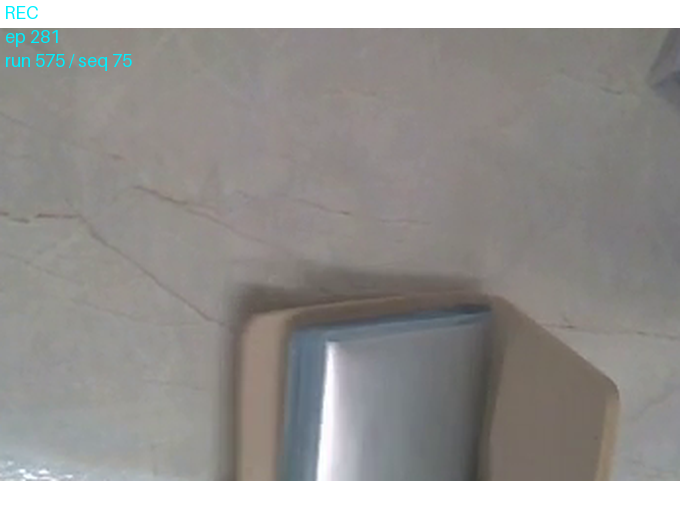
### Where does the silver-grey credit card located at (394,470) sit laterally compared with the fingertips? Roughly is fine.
right: 3 cm

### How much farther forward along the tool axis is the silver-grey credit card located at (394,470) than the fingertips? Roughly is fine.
10 cm

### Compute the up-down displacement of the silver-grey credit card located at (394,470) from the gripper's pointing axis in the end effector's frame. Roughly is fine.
down: 10 cm

